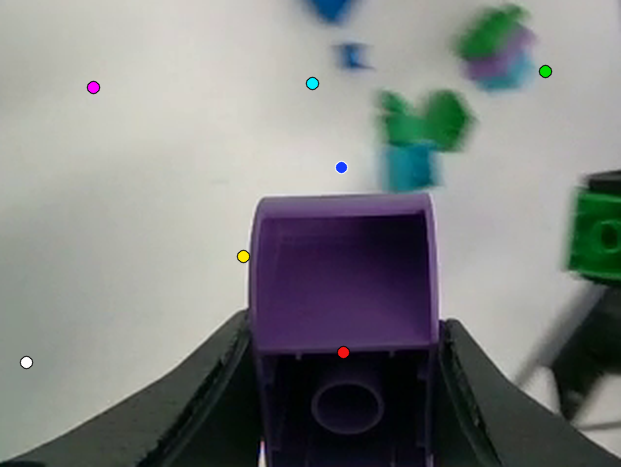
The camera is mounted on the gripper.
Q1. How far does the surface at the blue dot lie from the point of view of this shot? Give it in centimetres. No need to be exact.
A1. About 48cm.

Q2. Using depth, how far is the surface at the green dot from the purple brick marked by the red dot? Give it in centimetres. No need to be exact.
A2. The distance is about 61cm.

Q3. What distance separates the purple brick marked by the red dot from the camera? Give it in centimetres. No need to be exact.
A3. It's 13cm away.

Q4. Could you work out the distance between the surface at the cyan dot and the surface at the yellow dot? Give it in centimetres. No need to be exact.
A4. I'd say 11cm.

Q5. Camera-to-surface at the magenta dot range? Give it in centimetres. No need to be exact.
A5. I'd say 35cm.

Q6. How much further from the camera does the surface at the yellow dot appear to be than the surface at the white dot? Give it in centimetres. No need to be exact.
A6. 9cm behind.

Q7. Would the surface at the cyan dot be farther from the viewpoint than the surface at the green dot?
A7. no

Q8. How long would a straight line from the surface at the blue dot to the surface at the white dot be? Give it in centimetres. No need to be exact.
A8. ~22cm

